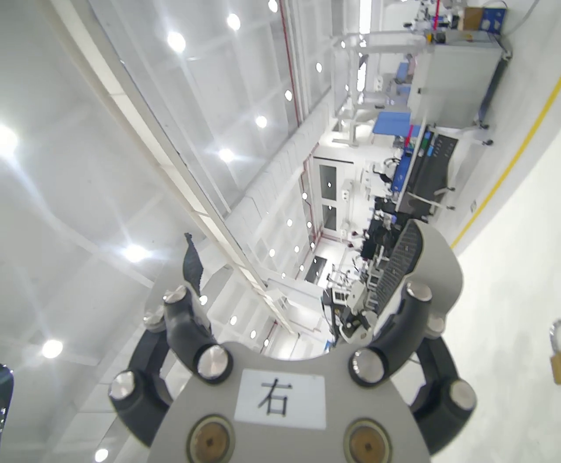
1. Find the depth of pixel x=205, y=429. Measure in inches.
The camera is 1.9 in from pixel x=205, y=429.
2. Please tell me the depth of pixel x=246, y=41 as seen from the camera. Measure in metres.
3.880 m, roughly.
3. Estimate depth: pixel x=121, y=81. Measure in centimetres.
Maybe 223.5 cm.
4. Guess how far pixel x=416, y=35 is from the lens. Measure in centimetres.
240.1 cm.
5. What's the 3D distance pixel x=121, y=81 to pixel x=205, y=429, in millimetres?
Just about 3267 mm.
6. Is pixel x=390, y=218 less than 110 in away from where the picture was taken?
No.
